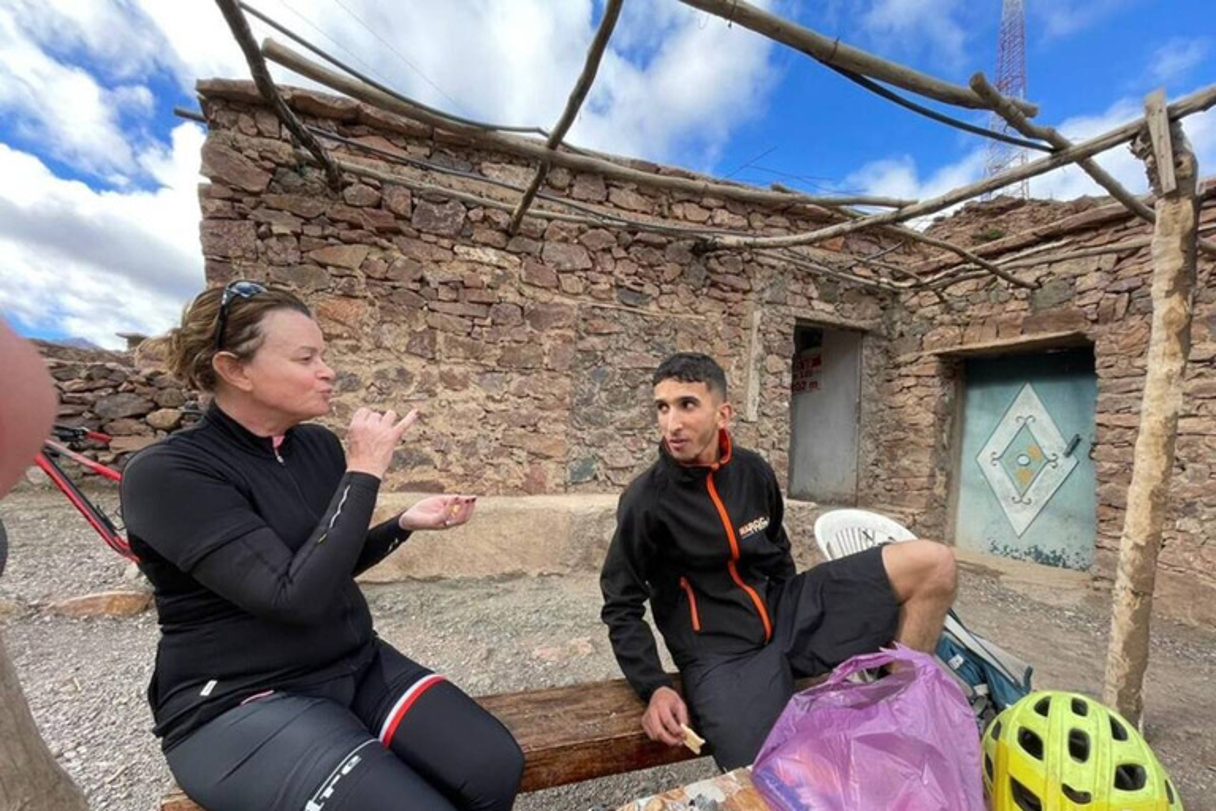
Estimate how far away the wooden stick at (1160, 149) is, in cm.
204.3
